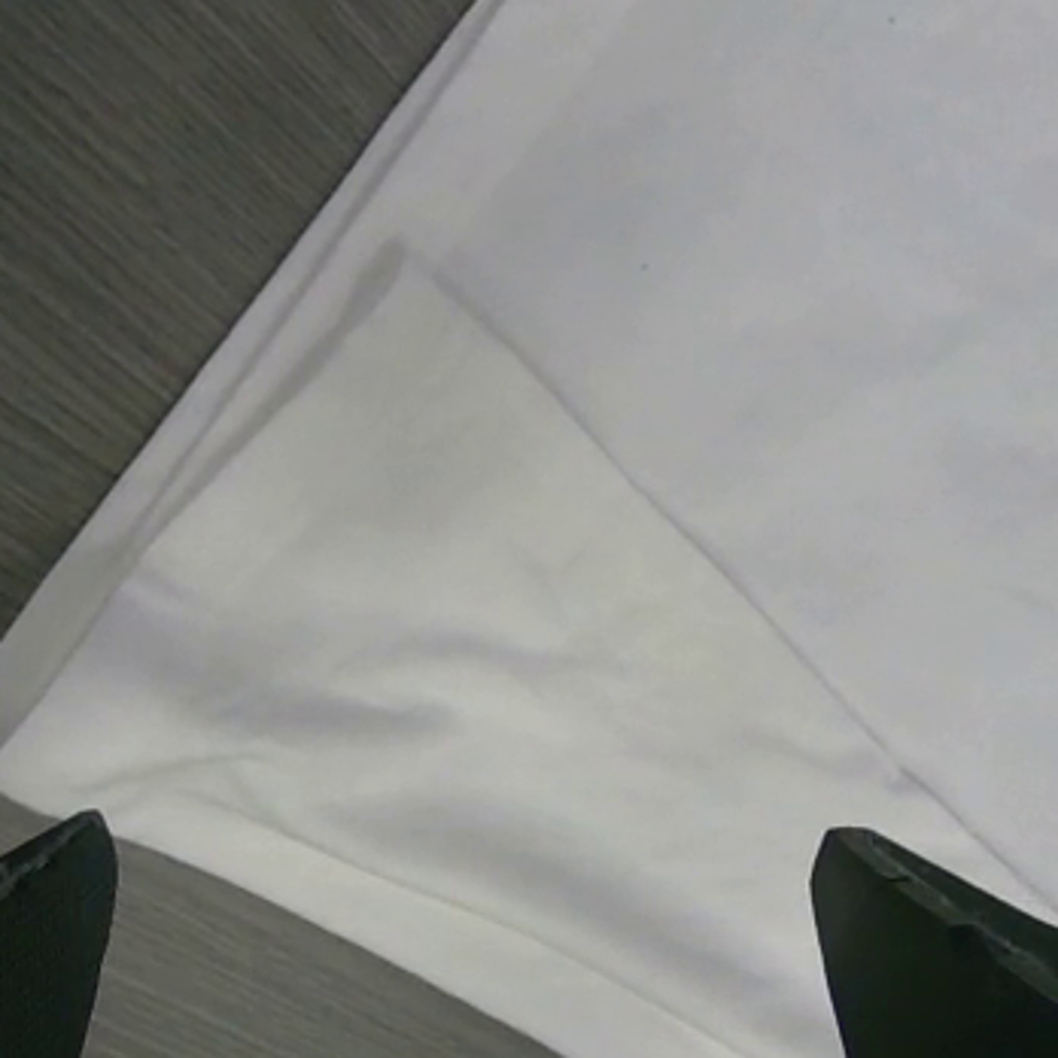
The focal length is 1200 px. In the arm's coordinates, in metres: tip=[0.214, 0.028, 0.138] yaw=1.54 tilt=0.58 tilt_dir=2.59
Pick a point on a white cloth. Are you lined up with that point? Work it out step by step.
White cloth: pixel (980, 317)
Spot straight below the gripper: (299, 563)
Error right in the picture: about 0.169 m
Error up in the picture: about 0.048 m
Picture right, in the arm's axes = (cos(yaw), sin(yaw)) = (cos(1.54), sin(1.54)) = (0.031, 1.000)
Picture up, in the arm's axes = (-sin(yaw), cos(yaw)) = (-1.000, 0.031)
Move = error right * picture right + error up * picture up = 0.169 * (0.031, 1.000) + 0.048 * (-1.000, 0.031) = (-0.043, 0.170) m
Target = tip + move = (0.214, 0.028) + (-0.043, 0.170) = (0.171, 0.198) m
Distance to move = sqrt((-0.043)^2 + 0.170^2) = 0.175 m
Lined up (within 0.02 m)? 0.175 >= 0.02, so no
